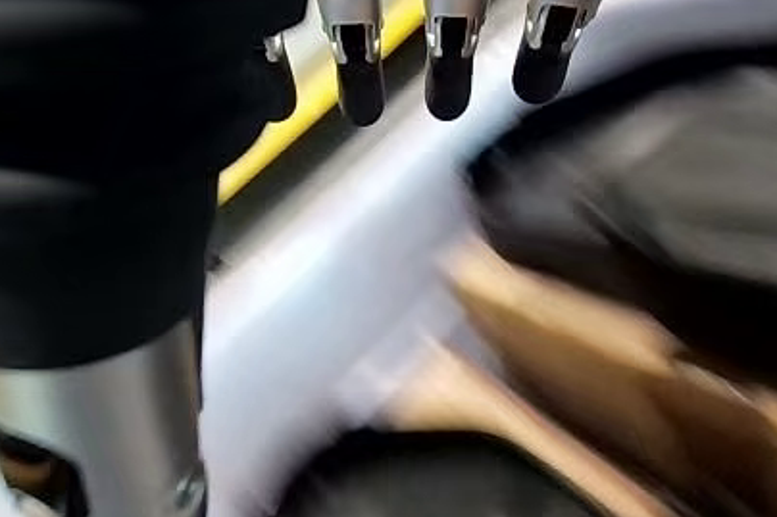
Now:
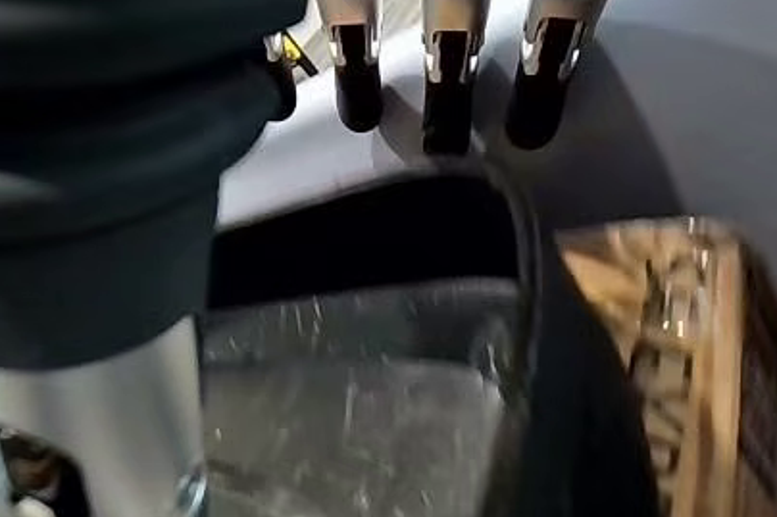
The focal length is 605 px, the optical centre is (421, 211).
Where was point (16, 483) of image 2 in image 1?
on the gripper
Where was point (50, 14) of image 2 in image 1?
on the gripper
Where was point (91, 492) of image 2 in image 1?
on the gripper
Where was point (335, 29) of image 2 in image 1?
on the gripper
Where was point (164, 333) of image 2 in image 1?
on the gripper
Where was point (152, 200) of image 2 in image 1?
on the gripper
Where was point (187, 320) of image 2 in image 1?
on the gripper
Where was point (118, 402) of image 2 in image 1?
on the gripper
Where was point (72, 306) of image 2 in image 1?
on the gripper
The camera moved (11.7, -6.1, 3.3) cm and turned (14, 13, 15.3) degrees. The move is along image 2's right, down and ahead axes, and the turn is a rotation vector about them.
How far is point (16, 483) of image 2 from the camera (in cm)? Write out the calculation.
Match in image 1: it moves with the camera, so can't triangulate
Depth ≈ 6.9 cm
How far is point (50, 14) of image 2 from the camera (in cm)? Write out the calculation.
Match in image 1: it moves with the camera, so can't triangulate
Depth ≈ 4.5 cm
